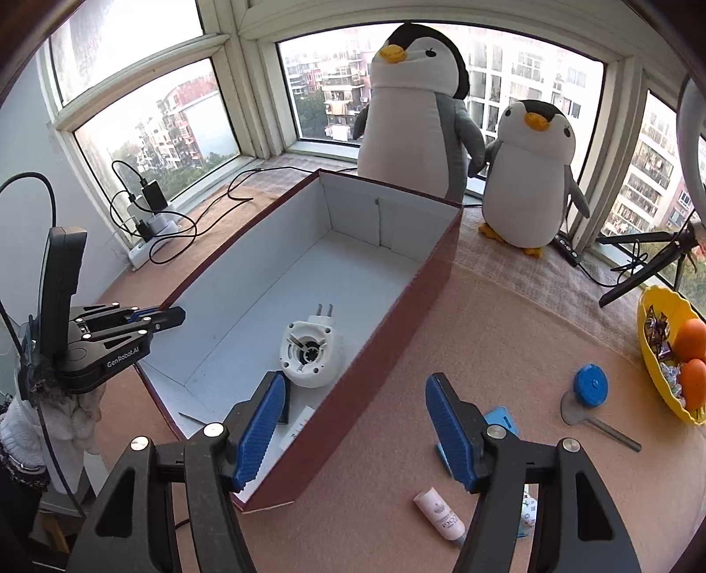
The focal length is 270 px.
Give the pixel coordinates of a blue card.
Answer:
[501,421]

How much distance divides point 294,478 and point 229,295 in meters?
0.21

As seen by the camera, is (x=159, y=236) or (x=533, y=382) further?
(x=159, y=236)

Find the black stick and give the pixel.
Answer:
(285, 408)

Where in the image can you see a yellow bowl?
[653,375]

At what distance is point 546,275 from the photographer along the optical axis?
0.31m

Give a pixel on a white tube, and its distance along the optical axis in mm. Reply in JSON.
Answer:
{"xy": [439, 516], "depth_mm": 163}

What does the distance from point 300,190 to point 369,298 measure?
0.509ft

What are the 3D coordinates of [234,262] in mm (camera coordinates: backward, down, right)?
(-270, -47, -129)

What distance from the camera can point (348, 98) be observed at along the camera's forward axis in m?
0.46

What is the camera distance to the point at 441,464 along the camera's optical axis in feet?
0.67

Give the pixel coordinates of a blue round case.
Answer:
(590,385)

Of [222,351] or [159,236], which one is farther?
[159,236]

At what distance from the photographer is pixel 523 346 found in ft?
0.85

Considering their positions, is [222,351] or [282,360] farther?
[222,351]

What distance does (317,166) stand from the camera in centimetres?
54.0

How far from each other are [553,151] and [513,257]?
164 millimetres

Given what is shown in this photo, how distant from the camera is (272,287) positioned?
340mm

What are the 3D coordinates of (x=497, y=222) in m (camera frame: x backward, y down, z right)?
(-0.333, -0.118, 0.200)

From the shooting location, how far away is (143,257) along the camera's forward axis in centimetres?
42.0

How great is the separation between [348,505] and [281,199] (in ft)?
1.05

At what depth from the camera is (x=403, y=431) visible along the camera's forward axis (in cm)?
22.8
